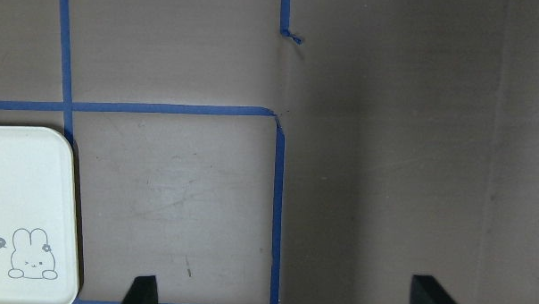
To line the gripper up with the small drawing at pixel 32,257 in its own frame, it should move 28 centimetres left and 13 centimetres down.
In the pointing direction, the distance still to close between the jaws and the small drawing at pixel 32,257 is 32 centimetres.
